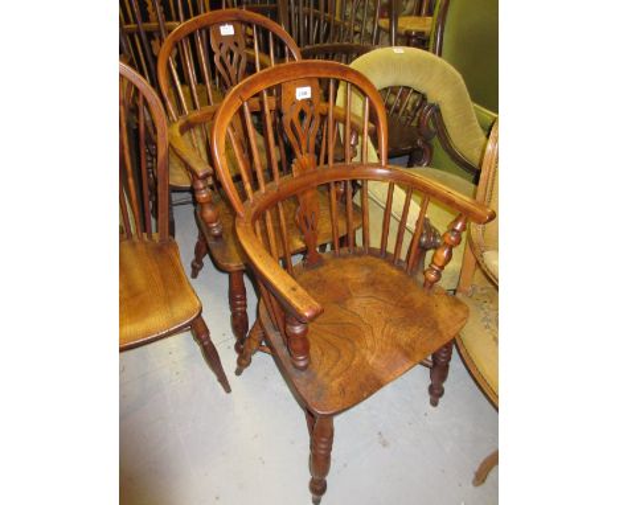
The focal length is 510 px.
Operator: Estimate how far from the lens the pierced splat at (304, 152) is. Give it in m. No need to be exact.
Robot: 1.2 m.
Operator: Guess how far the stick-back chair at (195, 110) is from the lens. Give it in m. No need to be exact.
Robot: 1.5 m.
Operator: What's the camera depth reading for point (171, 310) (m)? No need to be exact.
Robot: 1.1 m.
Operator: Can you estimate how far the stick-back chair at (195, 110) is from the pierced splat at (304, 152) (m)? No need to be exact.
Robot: 0.5 m.
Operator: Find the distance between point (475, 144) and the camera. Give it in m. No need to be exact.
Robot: 1.6 m.
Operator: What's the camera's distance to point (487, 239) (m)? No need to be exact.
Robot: 1.1 m.
